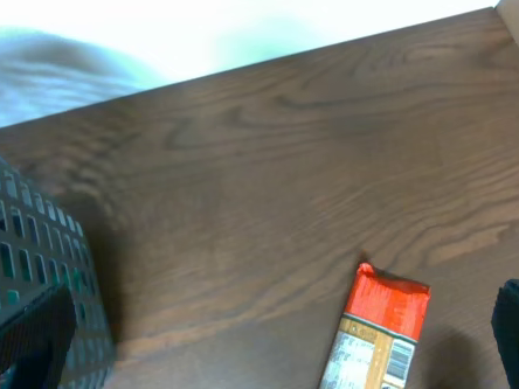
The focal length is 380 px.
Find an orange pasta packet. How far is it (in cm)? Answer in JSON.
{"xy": [380, 326], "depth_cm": 41.8}
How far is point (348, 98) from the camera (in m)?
0.551
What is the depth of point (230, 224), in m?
0.487
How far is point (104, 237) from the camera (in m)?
0.480
